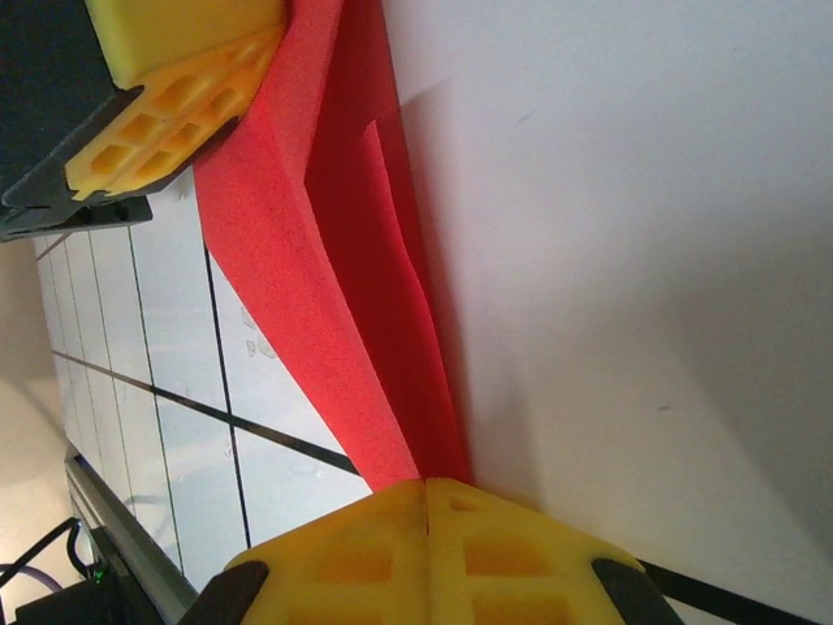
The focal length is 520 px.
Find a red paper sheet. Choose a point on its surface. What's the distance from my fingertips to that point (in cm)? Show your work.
Where the fingertips would meet: at (427, 507), depth ≈ 9.3 cm
Red paper sheet: at (296, 228), depth ≈ 12.4 cm
Ahead = object depth - fingertip depth = 12.4 - 9.3 = 3.1 cm
Right of the fingertips ≈ -3.1 cm
Down from the fingertips ≈ -5.6 cm
Straight-line distance = sqrt(ahead^2 + right^2 + down^2) = sqrt(3.1^2 + (-3.1)^2 + (-5.6)^2) = 7.1 cm
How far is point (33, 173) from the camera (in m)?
0.097
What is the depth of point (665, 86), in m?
0.060
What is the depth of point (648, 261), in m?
0.064
